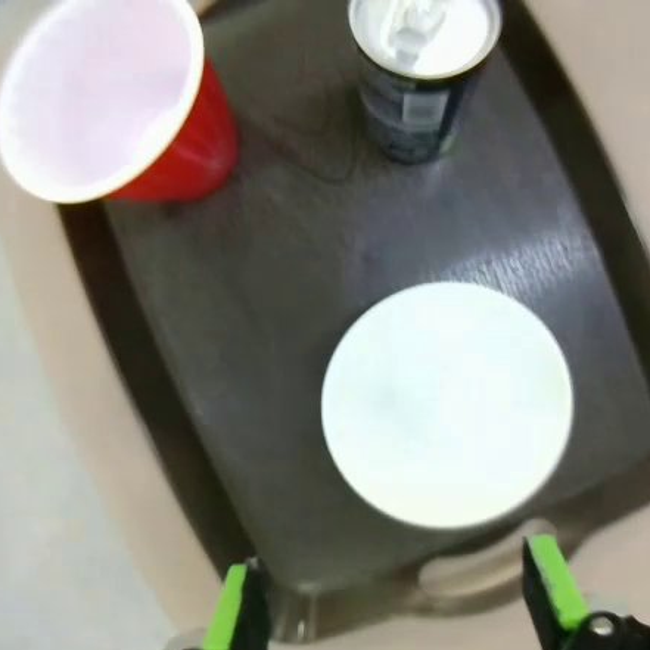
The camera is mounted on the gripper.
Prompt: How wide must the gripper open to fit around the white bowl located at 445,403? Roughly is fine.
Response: 11cm.

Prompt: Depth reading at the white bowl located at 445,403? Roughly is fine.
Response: 24cm.

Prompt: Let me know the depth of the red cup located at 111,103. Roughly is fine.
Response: 21cm.

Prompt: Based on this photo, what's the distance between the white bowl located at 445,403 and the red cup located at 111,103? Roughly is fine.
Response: 21cm.

